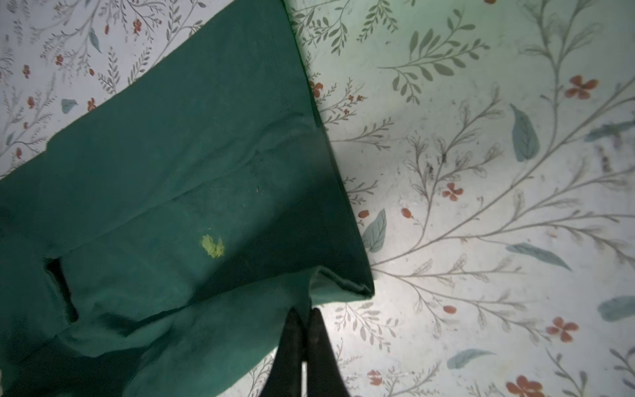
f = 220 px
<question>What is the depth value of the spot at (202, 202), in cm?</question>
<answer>The camera is 21.6 cm from the spot at (202, 202).</answer>
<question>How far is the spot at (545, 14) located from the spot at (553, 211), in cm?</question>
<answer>Just about 11.3 cm.</answer>
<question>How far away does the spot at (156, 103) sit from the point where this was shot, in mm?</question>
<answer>Somewhere near 229 mm.</answer>
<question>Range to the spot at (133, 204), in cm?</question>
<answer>24.0 cm.</answer>
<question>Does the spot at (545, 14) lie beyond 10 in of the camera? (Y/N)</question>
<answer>N</answer>
